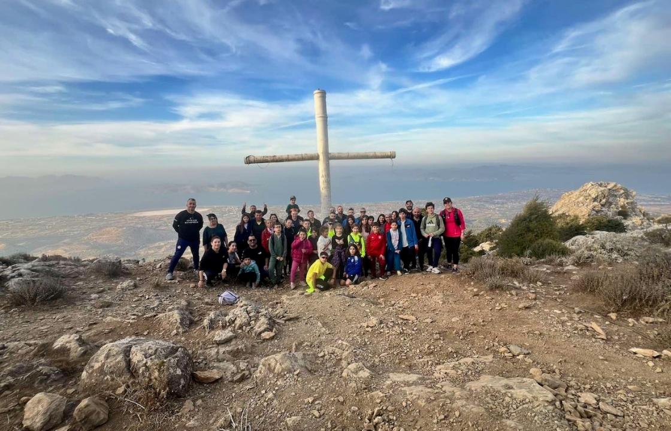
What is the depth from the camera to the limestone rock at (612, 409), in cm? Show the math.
Opposite edges: (598, 404), (623, 415)
Physical size parallel to the image plane ≈ 23.8 cm
Apparent size = sqrt((623 - 598)^2 + (415 - 404)^2) = 27 px
Focal length ≈ 300 px
Depth = focal length * physical size / apparent size = 300 * 23.8 / 27 = 264.4 cm
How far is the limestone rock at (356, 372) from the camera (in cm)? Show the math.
Opposite edges: (343, 370), (372, 374)
Physical size parallel to the image plane ≈ 32.0 cm
Apparent size = sqrt((372 - 343)^2 + (374 - 370)^2) = 29 px
Depth = focal length * physical size / apparent size = 300 * 32.0 / 29 = 331.0 cm
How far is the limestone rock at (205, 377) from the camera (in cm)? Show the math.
Opposite edges: (193, 377), (223, 375)
Physical size parallel to the image plane ≈ 33.0 cm
Apparent size = sqrt((223 - 193)^2 + (377 - 375)^2) = 30 px
Depth = focal length * physical size / apparent size = 300 * 33.0 / 30 = 330.0 cm
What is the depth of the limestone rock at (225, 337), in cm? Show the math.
Opposite edges: (212, 339), (235, 334)
Physical size parallel to the image plane ≈ 33.4 cm
Apparent size = sqrt((235 - 212)^2 + (339 - 334)^2) = 24 px
Depth = focal length * physical size / apparent size = 300 * 33.4 / 24 = 417.5 cm
